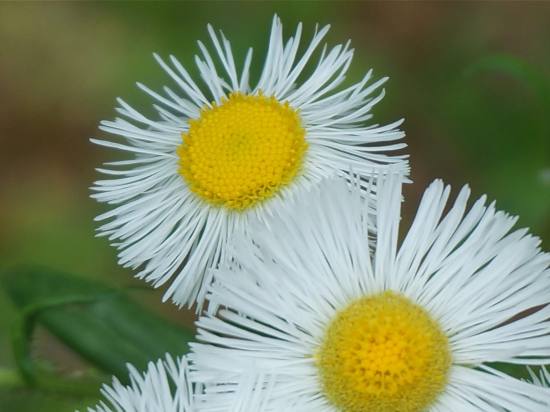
Question: Please tell me the depth of the blurred leaf @ x=91, y=320 as seen from the camera. I need it in inches. Use a full sentence.
Answer: The camera's distance to the blurred leaf @ x=91, y=320 comes out to 3.4 inches.

Question: What's farther from the viewpoint: the white daisy flower @ x=395, y=354 or point x=413, y=50? Use a full sentence.
Answer: Looking at the white daisy flower @ x=395, y=354 and point x=413, y=50, the one further back is point x=413, y=50.

Question: I want to know how far the yellow disc floret @ x=384, y=360 is from the camera. I need it in inches. Use a full sentence.
Answer: From the lens, the yellow disc floret @ x=384, y=360 is about 2.9 inches away.

Question: Estimate how far from the lens point x=374, y=59 is. I need it in inches. Use a full sentence.
Answer: Point x=374, y=59 appears at a camera distance of 5.3 inches.

Question: What is the true 3D distance from the white daisy flower @ x=395, y=354 to the blurred leaf @ x=91, y=320 (inches)? Use a full sentence.
Answer: In the real scene, the white daisy flower @ x=395, y=354 and the blurred leaf @ x=91, y=320 are separated by 0.9 inches, point to point.

